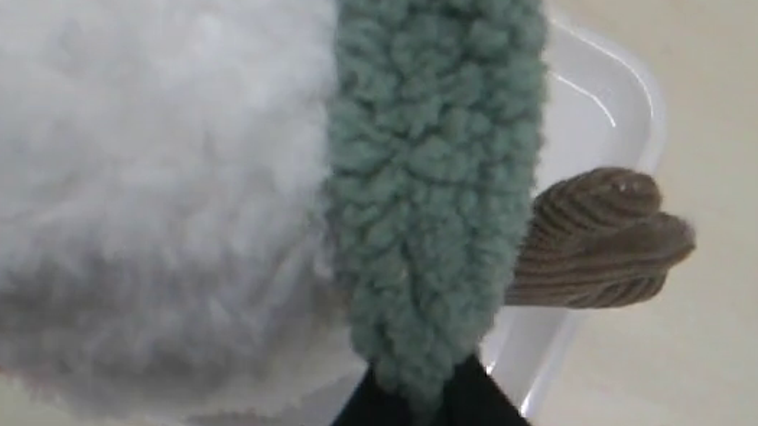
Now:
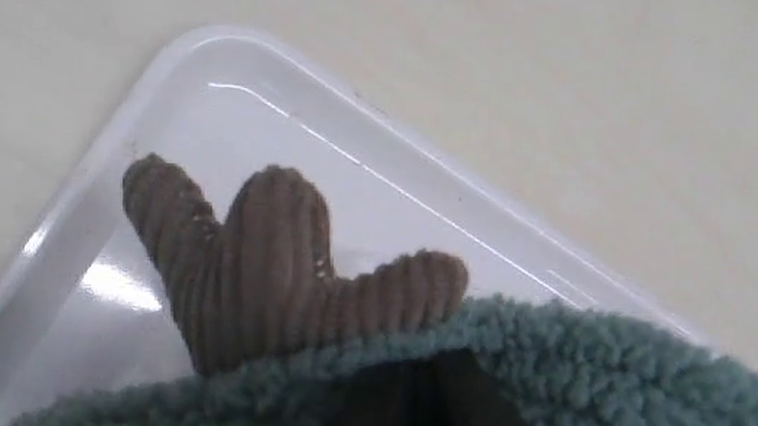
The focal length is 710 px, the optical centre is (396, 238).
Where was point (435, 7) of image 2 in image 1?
out of view
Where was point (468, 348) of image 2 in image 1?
moved
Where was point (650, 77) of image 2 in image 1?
out of view
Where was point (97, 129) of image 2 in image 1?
out of view
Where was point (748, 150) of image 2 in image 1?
out of view
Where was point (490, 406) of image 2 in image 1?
on the gripper
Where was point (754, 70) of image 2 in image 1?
out of view
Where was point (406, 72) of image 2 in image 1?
out of view
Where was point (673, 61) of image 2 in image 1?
out of view
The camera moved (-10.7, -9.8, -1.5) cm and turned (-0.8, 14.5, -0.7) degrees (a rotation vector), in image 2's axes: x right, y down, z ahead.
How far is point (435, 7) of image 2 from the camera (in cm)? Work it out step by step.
Match in image 1: out of view, so can't triangulate
Estimated depth ≈ 28.0 cm
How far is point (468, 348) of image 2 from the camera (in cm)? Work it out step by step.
Match in image 1: it moved, so can't triangulate
Estimated depth ≈ 11.6 cm
